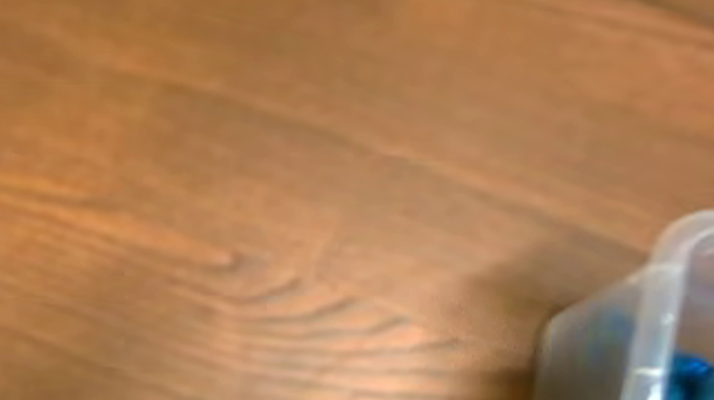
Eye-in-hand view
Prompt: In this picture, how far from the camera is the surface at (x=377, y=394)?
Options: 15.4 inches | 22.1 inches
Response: 15.4 inches

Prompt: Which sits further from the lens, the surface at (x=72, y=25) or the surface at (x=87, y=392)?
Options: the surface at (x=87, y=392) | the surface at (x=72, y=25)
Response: the surface at (x=72, y=25)

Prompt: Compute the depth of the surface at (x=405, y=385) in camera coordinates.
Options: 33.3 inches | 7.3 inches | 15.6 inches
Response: 15.6 inches

